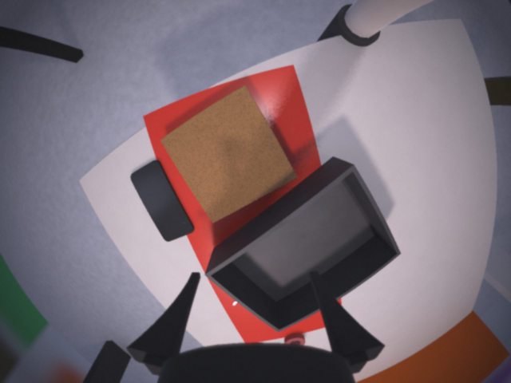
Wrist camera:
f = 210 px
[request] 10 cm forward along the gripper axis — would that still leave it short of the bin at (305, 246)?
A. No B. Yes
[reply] B
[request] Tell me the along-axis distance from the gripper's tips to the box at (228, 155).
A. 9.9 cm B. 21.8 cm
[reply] B
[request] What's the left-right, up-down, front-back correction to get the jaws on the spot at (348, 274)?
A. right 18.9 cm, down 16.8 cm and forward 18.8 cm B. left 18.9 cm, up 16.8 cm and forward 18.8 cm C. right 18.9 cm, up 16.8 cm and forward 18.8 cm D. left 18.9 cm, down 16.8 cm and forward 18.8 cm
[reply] A
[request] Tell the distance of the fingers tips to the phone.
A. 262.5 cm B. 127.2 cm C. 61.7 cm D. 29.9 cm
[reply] D
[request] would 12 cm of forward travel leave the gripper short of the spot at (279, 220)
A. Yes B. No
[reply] A
